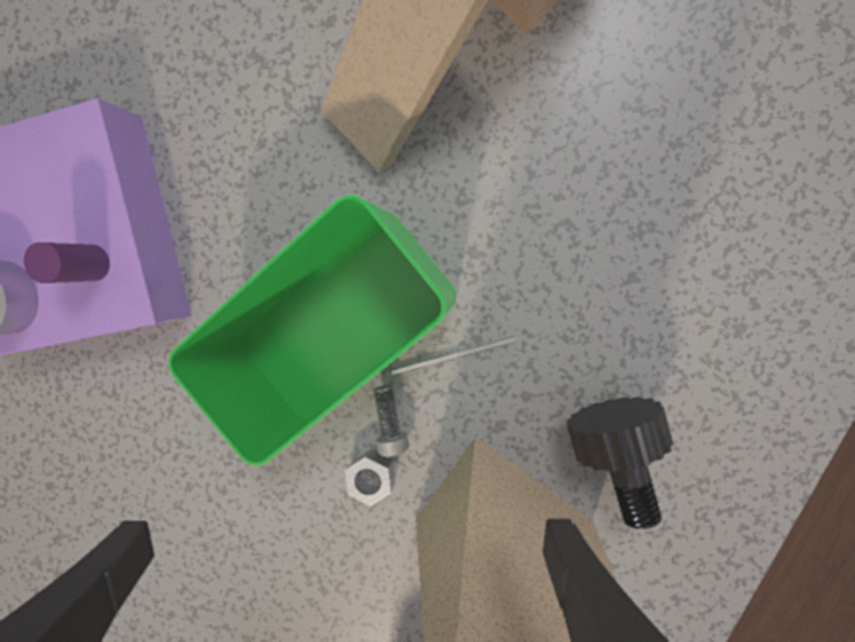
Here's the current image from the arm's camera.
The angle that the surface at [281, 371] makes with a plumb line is 90°.
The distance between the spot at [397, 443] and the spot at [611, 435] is 11 centimetres.
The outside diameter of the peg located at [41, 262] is 2 centimetres.
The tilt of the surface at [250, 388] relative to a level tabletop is 90°.
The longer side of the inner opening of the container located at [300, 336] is 12 centimetres.
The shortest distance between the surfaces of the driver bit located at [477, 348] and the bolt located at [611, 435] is 5 centimetres.
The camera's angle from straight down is 10°.
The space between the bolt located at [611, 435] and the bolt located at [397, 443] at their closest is 9 centimetres.
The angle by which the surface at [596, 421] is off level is 90°.
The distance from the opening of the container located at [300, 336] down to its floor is 6 centimetres.
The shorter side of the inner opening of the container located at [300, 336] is 7 centimetres.
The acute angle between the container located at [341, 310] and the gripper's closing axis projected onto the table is 40°.
